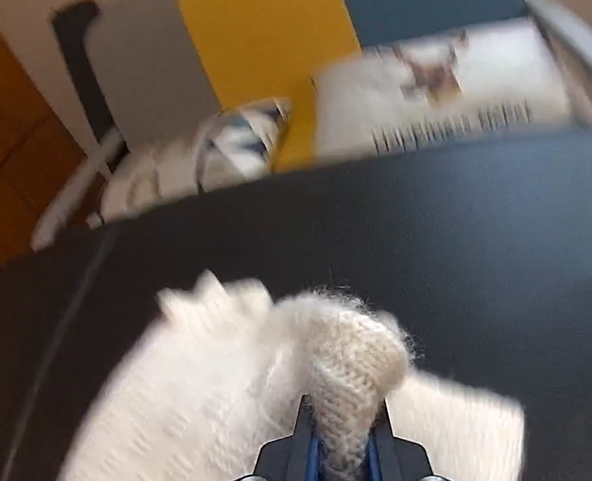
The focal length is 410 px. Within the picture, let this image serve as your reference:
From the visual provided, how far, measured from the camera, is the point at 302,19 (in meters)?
0.900

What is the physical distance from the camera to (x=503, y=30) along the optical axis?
0.759m

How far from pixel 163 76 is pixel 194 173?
1.181 feet

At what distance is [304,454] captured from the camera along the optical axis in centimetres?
8.5

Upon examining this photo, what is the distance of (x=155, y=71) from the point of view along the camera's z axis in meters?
1.059

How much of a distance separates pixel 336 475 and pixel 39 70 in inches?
71.80

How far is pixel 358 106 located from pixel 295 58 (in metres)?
0.259

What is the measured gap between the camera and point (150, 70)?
1.062 meters

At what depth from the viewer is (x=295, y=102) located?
103.4cm

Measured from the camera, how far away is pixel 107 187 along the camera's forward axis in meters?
1.142

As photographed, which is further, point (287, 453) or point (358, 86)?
point (358, 86)

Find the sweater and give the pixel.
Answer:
(191, 432)

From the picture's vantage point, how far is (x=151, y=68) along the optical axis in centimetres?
105.7

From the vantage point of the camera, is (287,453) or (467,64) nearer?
(287,453)

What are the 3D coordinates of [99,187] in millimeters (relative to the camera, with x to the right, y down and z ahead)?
(-605, -177, 1156)

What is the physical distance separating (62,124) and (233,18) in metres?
1.091

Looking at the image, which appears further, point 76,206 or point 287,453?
point 76,206

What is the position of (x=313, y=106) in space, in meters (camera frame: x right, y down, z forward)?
(0.039, -0.349, 1.031)
